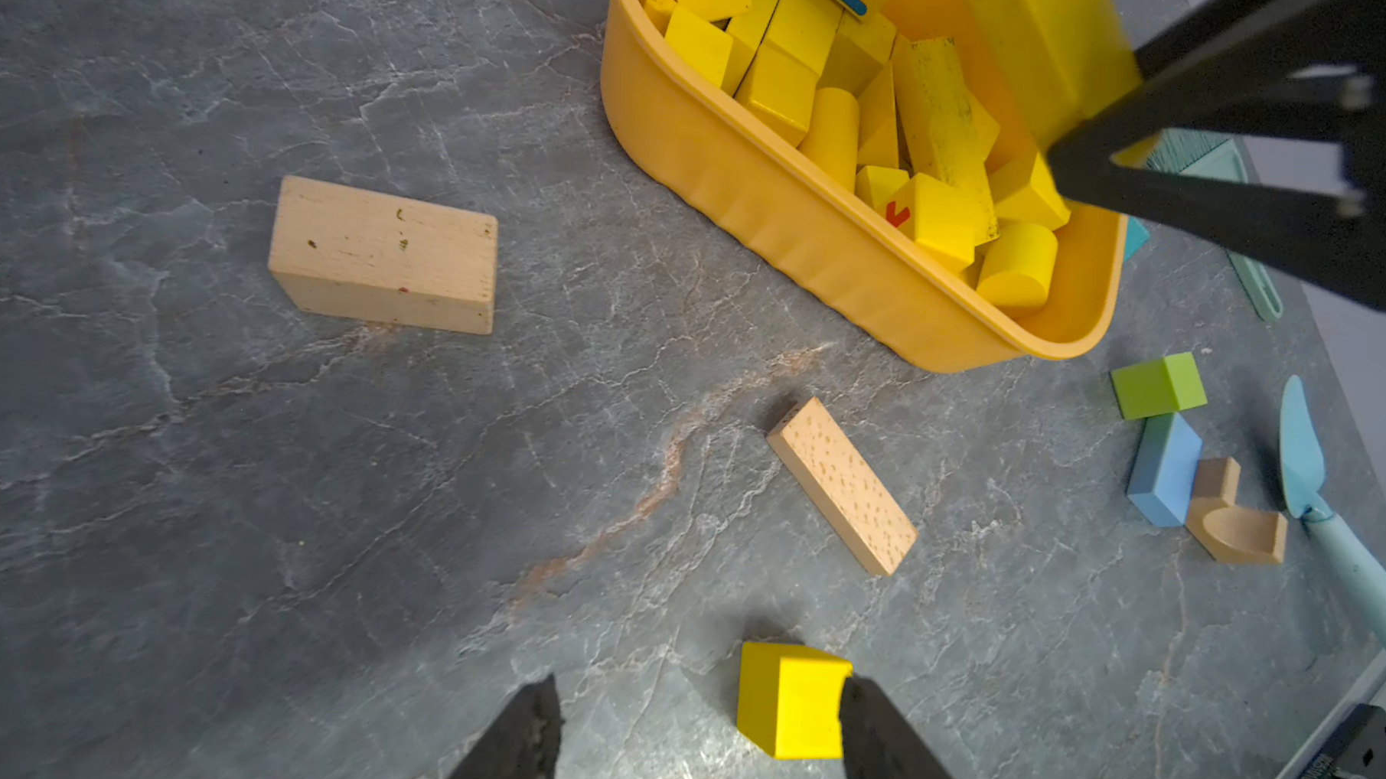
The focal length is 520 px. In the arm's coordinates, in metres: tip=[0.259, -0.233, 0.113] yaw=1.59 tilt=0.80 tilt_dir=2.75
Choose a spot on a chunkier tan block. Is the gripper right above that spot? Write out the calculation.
Chunkier tan block: at (811, 444)
Where the gripper would land: (583, 640)
Offset right in the picture ≈ 0.088 m
Offset up in the picture ≈ 0.069 m
Picture right, in the arm's axes = (cos(yaw), sin(yaw)) = (cos(1.59), sin(1.59)) = (-0.019, 1.000)
Picture up, in the arm's axes = (-sin(yaw), cos(yaw)) = (-1.000, -0.019)
Move = offset right × picture right + offset up × picture up = 0.088 × (-0.019, 1.000) + 0.069 × (-1.000, -0.019) = (-0.071, 0.087) m
New position = tip + move = (0.259, -0.233) + (-0.071, 0.087) = (0.188, -0.146) m
Distance to move = √((-0.071)² + 0.087²) = 0.112 m
Lined up (within 0.02 m)? 0.112 ≥ 0.02, so no
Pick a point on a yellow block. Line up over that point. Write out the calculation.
Yellow block: at (790, 686)
Where the gripper would land: (583, 640)
Offset right in the picture ≈ 0.065 m
Offset up in the picture ≈ -0.013 m
Picture right, in the arm's axes = (cos(yaw), sin(yaw)) = (cos(1.59), sin(1.59)) = (-0.019, 1.000)
Picture up, in the arm's axes = (-sin(yaw), cos(yaw)) = (-1.000, -0.019)
Move = offset right × picture right + offset up × picture up = 0.065 × (-0.019, 1.000) + (-0.013) × (-1.000, -0.019) = (0.012, 0.065) m
New position = tip + move = (0.259, -0.233) + (0.012, 0.065) = (0.271, -0.168) m
Distance to move = √(0.012² + 0.065²) = 0.066 m
Lined up to begin with (within 0.02 m)? 0.066 ≥ 0.02, so no
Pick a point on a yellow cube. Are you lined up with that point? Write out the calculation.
Yellow cube: at (704, 46)
Where the gripper would land: (583, 640)
Offset right in the picture ≈ 0.027 m
Offset up in the picture ≈ 0.203 m
Picture right, in the arm's axes = (cos(yaw), sin(yaw)) = (cos(1.59), sin(1.59)) = (-0.019, 1.000)
Picture up, in the arm's axes = (-sin(yaw), cos(yaw)) = (-1.000, -0.019)
Move = offset right × picture right + offset up × picture up = 0.027 × (-0.019, 1.000) + 0.203 × (-1.000, -0.019) = (-0.204, 0.023) m
New position = tip + move = (0.259, -0.233) + (-0.204, 0.023) = (0.055, -0.210) m
Distance to move = √((-0.204)² + 0.023²) = 0.205 m
Lined up (within 0.02 m)? 0.205 ≥ 0.02, so no
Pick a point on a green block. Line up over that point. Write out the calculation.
Green block: at (1158, 386)
Where the gripper would land: (583, 640)
Offset right in the picture ≈ 0.319 m
Offset up in the picture ≈ 0.115 m
Picture right, in the arm's axes = (cos(yaw), sin(yaw)) = (cos(1.59), sin(1.59)) = (-0.019, 1.000)
Picture up, in the arm's axes = (-sin(yaw), cos(yaw)) = (-1.000, -0.019)
Move = offset right × picture right + offset up × picture up = 0.319 × (-0.019, 1.000) + 0.115 × (-1.000, -0.019) = (-0.121, 0.317) m
New position = tip + move = (0.259, -0.233) + (-0.121, 0.317) = (0.138, 0.084) m
Distance to move = √((-0.121)² + 0.317²) = 0.339 m
Lined up to begin with (within 0.02 m)? 0.339 ≥ 0.02, so no
